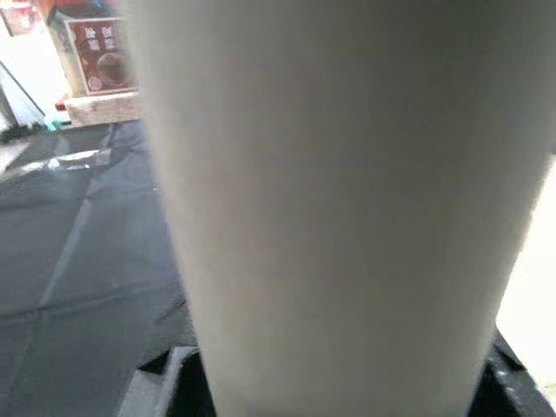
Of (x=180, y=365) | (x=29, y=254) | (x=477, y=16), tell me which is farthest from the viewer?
(x=29, y=254)

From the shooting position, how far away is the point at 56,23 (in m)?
0.947

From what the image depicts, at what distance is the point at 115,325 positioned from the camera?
0.265 metres

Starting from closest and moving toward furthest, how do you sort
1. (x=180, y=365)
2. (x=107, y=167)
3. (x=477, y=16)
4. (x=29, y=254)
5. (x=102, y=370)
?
1. (x=477, y=16)
2. (x=180, y=365)
3. (x=102, y=370)
4. (x=29, y=254)
5. (x=107, y=167)

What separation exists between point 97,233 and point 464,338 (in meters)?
0.394

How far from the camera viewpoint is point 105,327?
26.3 centimetres

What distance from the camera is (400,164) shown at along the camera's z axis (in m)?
0.040

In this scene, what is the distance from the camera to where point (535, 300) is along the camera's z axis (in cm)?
24.5

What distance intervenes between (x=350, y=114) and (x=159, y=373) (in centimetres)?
5.6

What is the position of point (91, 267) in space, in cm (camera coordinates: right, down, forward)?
(-17.6, 5.9, 32.6)

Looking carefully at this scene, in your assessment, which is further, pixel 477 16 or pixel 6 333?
pixel 6 333

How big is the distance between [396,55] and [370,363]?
4.2 cm

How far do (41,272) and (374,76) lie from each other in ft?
1.242

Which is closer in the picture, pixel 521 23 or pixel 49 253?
pixel 521 23

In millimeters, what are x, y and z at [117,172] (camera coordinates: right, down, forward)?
(-237, -46, 510)

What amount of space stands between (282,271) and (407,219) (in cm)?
1.7

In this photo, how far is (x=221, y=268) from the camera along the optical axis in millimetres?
49

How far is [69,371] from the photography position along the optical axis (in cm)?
23.3

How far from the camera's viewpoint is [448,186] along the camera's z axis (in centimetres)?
4.1

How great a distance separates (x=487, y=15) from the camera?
34 millimetres

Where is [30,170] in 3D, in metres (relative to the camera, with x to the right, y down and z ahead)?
(-0.386, -0.051, 0.539)

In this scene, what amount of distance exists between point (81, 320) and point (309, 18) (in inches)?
11.99

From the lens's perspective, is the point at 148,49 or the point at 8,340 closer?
the point at 148,49
